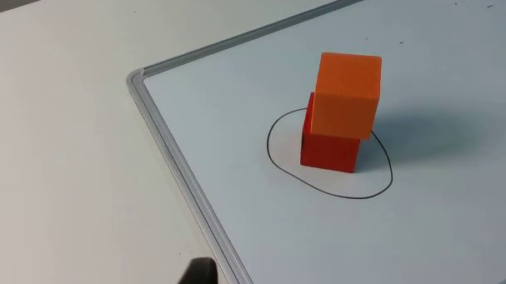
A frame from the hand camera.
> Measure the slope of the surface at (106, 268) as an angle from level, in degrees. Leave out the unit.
0
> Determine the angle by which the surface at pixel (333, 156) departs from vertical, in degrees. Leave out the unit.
2
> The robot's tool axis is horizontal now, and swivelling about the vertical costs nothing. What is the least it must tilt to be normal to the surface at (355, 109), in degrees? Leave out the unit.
1
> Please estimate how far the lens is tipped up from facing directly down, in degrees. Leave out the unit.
42
